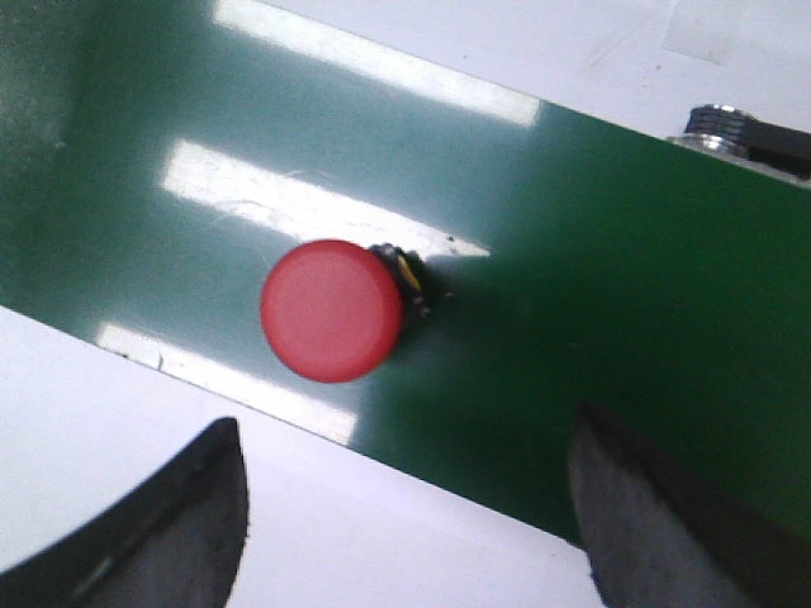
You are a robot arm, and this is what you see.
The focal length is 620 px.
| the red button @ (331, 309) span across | 0.036 metres |
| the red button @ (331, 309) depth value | 0.158 metres |
